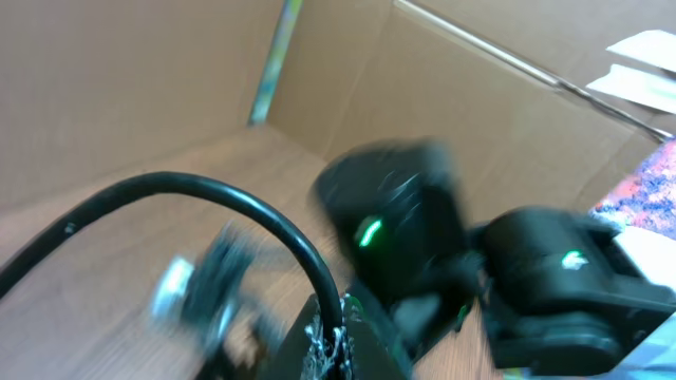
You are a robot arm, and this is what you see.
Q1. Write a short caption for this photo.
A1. Robot gripper beside tan panels

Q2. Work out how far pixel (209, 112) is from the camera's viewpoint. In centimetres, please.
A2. 78.4 cm.

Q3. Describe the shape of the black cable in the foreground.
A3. A curved arch

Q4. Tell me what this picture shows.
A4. A tilted, blurry close-up shows dark mechanical parts with small green lights and a curved black cable, in front of a tan surface and panels.

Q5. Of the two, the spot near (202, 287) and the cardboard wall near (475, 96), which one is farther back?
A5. The cardboard wall.

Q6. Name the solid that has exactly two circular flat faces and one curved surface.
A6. A cylinder

